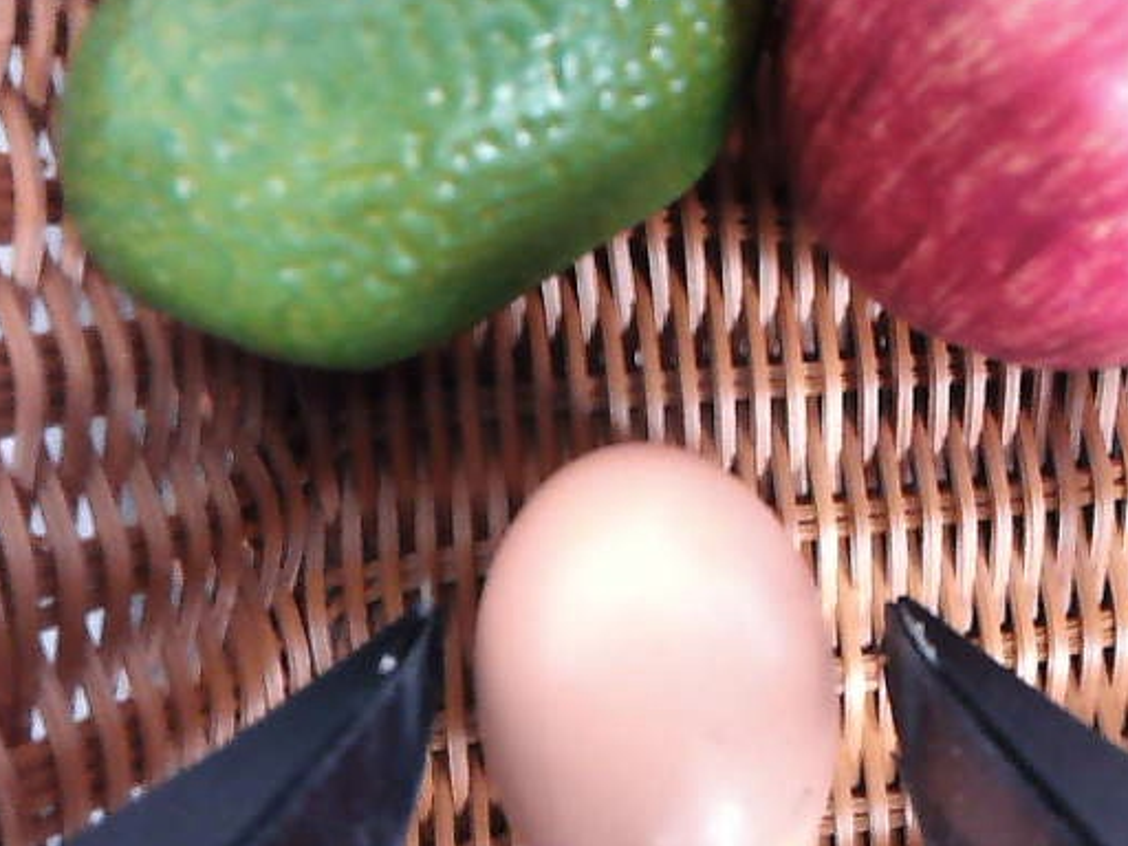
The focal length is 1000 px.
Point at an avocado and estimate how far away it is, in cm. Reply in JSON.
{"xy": [404, 93], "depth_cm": 8.9}
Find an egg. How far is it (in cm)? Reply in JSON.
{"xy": [651, 686], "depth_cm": 10.8}
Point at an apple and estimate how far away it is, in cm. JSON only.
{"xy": [1076, 93], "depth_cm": 8.1}
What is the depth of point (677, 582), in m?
0.110
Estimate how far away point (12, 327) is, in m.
0.104
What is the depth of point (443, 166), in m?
0.093
